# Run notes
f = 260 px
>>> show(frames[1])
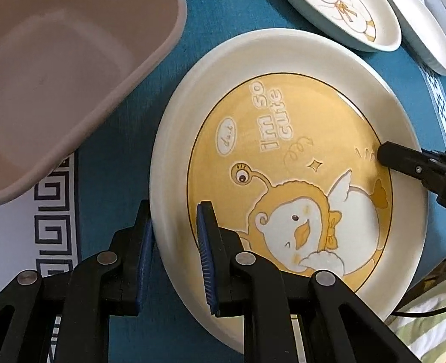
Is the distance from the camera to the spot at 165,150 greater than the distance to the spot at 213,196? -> Nope.
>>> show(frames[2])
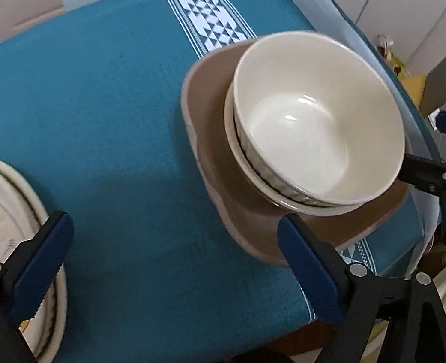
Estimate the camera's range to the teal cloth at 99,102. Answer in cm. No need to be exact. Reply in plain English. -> The depth is 20 cm.
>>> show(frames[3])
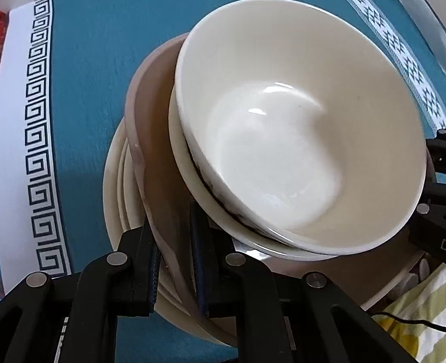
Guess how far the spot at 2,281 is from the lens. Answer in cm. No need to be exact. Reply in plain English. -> Close to 12 cm.
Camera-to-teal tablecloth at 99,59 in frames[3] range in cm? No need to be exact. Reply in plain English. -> Close to 17 cm.
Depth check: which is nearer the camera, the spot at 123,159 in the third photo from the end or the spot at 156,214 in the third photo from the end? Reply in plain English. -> The spot at 156,214 in the third photo from the end, I think.
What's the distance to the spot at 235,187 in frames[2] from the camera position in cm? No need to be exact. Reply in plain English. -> 18 cm, roughly.
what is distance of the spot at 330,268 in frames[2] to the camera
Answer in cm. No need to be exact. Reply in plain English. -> Looks like 8 cm.
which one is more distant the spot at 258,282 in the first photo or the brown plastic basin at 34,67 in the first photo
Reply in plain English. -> The brown plastic basin at 34,67 in the first photo lies farther out.
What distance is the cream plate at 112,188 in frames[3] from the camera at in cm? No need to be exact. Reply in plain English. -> 13 cm.
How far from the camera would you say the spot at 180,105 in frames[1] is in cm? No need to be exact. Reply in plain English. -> The camera is 11 cm from the spot at 180,105 in frames[1].
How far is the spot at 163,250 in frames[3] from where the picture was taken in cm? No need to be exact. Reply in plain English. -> Its depth is about 9 cm.
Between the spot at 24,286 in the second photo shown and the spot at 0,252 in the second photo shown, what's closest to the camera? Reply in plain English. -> Going with the spot at 24,286 in the second photo shown.
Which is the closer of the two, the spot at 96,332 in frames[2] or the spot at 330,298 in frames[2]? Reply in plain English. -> The spot at 330,298 in frames[2], I think.
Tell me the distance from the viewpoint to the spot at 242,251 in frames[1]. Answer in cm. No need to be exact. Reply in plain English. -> 9 cm, roughly.
